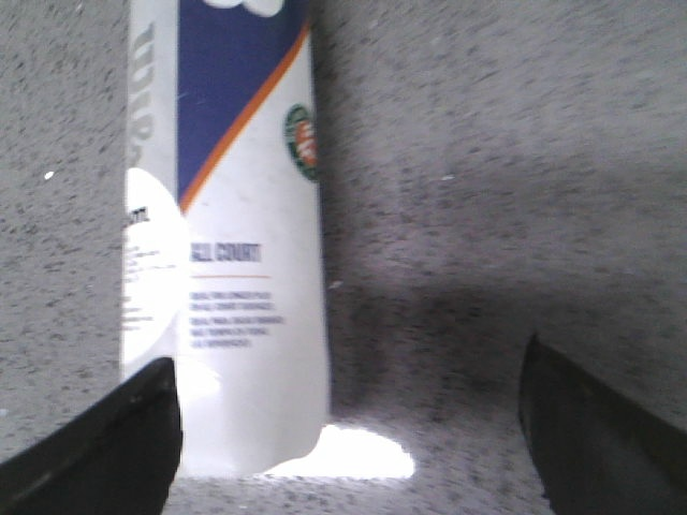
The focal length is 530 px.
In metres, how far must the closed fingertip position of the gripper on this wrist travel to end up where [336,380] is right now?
0.119

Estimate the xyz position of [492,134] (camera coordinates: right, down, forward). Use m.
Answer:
(0.069, -0.050, 0.241)

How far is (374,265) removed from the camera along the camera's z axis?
23.8 cm

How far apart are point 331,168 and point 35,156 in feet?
0.504

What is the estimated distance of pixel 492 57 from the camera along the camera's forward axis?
24.8 centimetres

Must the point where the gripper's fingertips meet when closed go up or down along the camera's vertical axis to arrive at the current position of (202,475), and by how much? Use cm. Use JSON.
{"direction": "down", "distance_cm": 4.2}

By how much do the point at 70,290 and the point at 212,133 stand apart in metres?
0.129

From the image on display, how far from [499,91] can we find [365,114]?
0.204ft

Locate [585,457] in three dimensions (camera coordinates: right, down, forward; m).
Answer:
(0.040, 0.035, 0.088)

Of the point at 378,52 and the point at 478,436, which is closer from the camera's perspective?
the point at 478,436

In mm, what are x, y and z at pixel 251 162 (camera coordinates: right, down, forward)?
(-31, -29, 184)

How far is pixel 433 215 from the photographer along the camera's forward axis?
238 mm

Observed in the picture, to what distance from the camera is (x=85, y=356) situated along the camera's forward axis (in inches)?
9.85

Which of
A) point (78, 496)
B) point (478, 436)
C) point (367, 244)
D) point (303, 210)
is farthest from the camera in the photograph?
point (367, 244)

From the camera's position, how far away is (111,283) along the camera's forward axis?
25.5 centimetres

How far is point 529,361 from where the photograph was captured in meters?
0.112

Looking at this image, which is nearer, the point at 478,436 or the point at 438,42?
the point at 478,436

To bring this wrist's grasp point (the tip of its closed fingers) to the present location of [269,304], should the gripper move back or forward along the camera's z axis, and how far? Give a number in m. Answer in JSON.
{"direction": "forward", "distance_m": 0.062}

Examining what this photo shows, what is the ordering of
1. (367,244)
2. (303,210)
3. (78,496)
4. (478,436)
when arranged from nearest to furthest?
(78,496)
(303,210)
(478,436)
(367,244)

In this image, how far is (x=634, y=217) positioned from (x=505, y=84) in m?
0.081

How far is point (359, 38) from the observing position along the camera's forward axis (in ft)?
0.850

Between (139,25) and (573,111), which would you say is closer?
(139,25)

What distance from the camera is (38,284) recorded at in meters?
0.260

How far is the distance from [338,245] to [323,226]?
1.1cm

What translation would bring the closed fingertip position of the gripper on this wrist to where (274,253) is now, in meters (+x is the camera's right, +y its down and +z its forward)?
(-0.026, -0.029, 0.066)

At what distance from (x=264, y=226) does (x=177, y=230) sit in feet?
0.094

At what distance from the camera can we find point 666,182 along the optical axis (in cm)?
22.6
